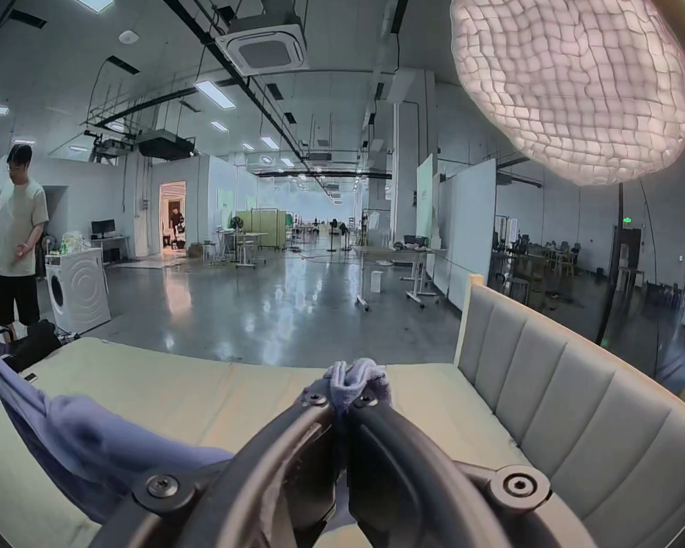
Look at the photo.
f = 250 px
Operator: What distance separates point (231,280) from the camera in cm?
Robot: 426 cm
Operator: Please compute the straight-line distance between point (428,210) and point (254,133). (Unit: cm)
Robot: 584 cm
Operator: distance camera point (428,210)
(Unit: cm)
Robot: 364 cm
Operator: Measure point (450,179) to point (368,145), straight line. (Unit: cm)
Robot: 415 cm
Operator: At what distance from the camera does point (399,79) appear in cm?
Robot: 317 cm
